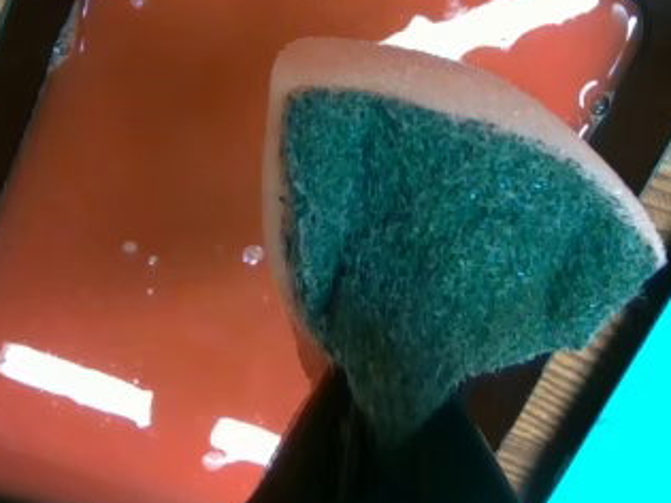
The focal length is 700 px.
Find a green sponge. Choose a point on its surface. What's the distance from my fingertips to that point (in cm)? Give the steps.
Where the fingertips would meet: at (376, 398), depth ≈ 9.5 cm
Green sponge: at (469, 256), depth ≈ 8.1 cm
Forward = object depth - fingertip depth = 8.1 - 9.5 = -1.4 cm
Right of the fingertips ≈ 1.1 cm
Down from the fingertips ≈ -2.2 cm
Straight-line distance = sqrt(forward^2 + right^2 + down^2) = sqrt((-1.4)^2 + 1.1^2 + (-2.2)^2) = 2.8 cm
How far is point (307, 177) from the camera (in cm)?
8.2
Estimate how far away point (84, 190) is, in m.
0.224
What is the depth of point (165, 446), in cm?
25.0
